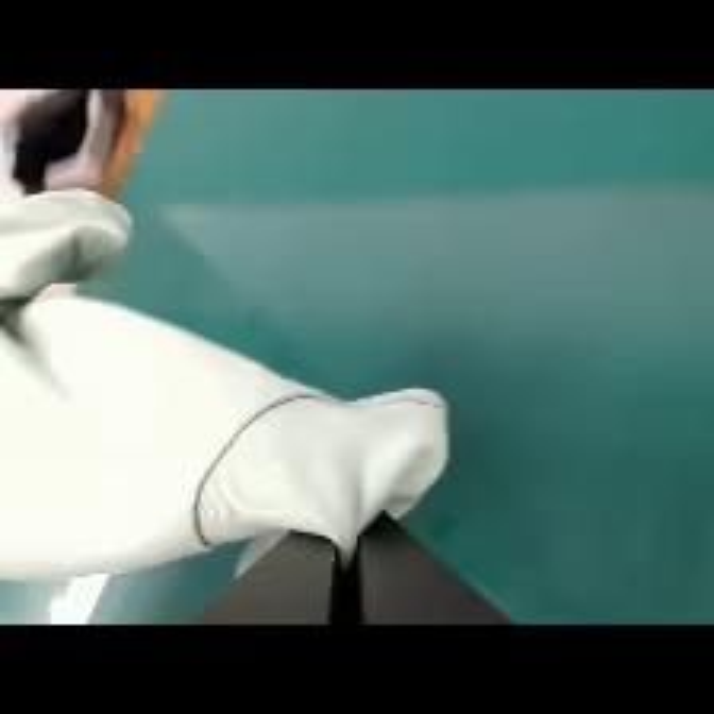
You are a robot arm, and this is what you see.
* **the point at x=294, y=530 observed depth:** 5.5 in.
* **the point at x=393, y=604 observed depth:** 4.4 in.
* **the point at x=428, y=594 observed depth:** 4.5 in.
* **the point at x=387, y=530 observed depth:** 5.6 in.
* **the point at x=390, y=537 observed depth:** 5.4 in.
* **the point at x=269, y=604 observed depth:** 4.4 in.
